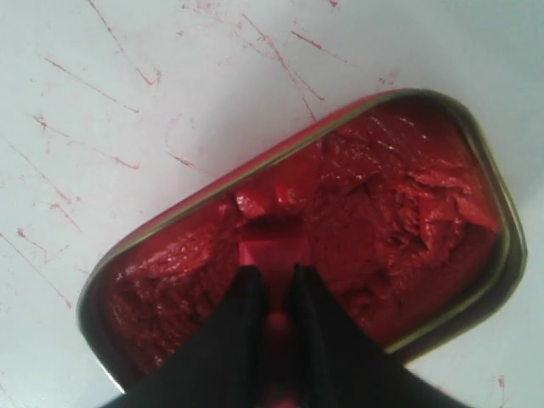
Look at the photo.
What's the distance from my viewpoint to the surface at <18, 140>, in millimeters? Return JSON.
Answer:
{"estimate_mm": 155}
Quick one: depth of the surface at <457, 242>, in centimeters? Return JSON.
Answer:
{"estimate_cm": 14.9}
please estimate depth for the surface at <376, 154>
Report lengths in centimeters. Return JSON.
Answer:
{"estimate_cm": 14.3}
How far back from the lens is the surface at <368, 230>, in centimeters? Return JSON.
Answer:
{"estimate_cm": 15.5}
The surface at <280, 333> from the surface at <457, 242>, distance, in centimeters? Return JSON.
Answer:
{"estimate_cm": 7.9}
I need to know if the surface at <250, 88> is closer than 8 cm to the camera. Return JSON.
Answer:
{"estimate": false}
